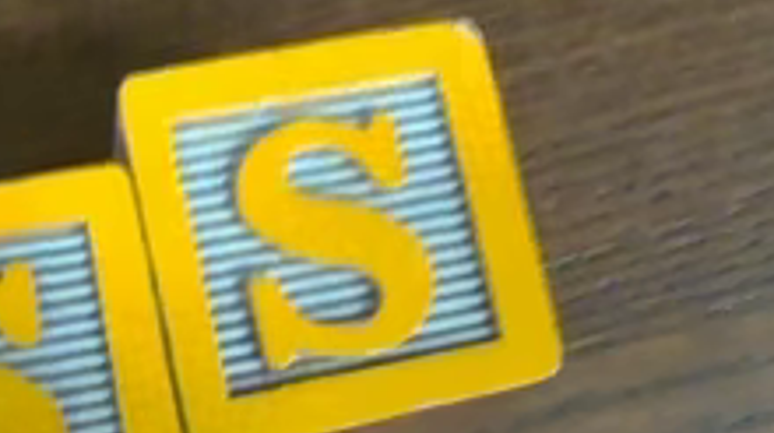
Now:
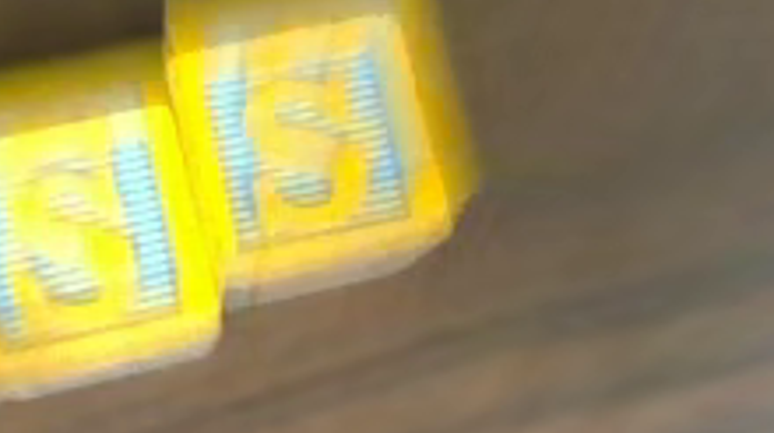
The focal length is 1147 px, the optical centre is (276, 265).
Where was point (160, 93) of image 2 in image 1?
[107, 142]
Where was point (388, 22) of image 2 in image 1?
[464, 40]
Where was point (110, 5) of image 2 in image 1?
[36, 0]
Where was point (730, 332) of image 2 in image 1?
out of view
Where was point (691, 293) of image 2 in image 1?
out of view
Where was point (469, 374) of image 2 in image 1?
out of view
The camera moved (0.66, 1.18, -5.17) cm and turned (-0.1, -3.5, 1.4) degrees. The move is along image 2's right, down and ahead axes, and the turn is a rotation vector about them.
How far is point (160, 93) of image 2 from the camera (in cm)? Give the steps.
Match in image 1: (107, 142)
Lens distortion: small
Without the rotation = (107, 142) rotated by (0.1, 3.5, -1.4) degrees = (175, 144)
Disparity in y = 144 - 93 = 51 px
Pixels from centre = 144 - 265 = -121 px
Depth = (focal length · move down - pixels from centre · move ahead) / disparity = (1147 · 1.18 - (-121) · (-5.17)) / 51 = (1353.46 - 625.57) / 51 = 727.89 / 51 = 14.3 cm
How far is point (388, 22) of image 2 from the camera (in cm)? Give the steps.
Match in image 1: (464, 40)
Lens distortion: small
Without the rotation = (464, 40) rotated by (0.1, 3.5, -1.4) degrees = (531, 30)
Disparity in x = 531 - 388 = 143 px
Pixels from centre = 531 - 276 = 255 px
Depth = (focal length · move right - pixels from centre · move ahead) / disparity = (1147 · 0.66 - 255 · (-5.17)) / 143 = (757.02 - (-1318.35)) / 143 = 2075.37 / 143 = 14.5 cm
